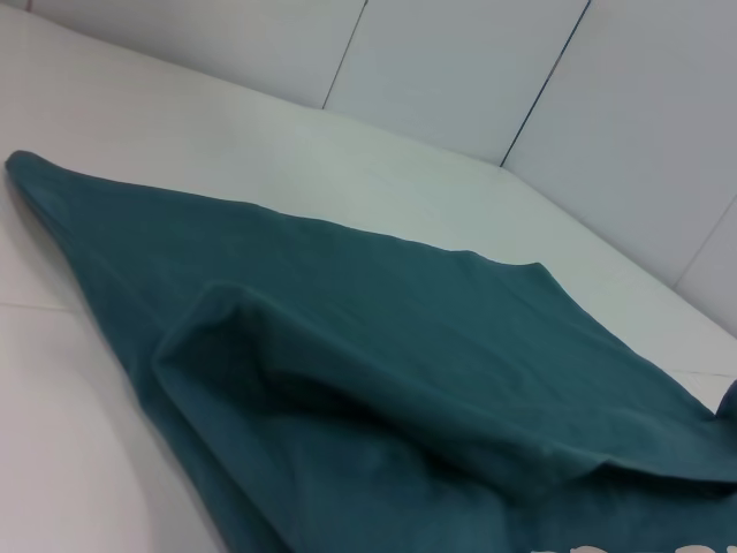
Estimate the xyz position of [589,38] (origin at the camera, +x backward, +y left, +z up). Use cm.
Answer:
(-112.7, -36.2, 38.7)

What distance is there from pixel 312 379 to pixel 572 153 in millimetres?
900

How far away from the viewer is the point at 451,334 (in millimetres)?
519

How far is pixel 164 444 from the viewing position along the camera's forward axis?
0.30 meters

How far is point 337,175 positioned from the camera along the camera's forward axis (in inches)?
29.85

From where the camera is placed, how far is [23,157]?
0.46 metres

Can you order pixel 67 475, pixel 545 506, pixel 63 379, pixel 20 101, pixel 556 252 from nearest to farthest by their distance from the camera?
pixel 67 475 < pixel 63 379 < pixel 545 506 < pixel 20 101 < pixel 556 252

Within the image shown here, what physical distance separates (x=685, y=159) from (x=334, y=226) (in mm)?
616

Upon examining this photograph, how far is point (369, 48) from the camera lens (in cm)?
99.5

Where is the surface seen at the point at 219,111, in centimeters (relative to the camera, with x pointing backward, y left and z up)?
(-77.9, 15.6, 18.8)

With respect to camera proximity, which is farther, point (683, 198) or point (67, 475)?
point (683, 198)

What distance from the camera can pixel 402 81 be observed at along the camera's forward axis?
1048 millimetres

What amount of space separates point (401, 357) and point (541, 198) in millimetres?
758

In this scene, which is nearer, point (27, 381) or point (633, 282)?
point (27, 381)

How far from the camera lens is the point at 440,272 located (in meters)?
0.62

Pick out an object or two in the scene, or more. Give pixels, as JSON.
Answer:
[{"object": "shirt", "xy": [403, 369]}]

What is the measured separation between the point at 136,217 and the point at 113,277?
89mm

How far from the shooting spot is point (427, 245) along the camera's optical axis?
0.67 meters
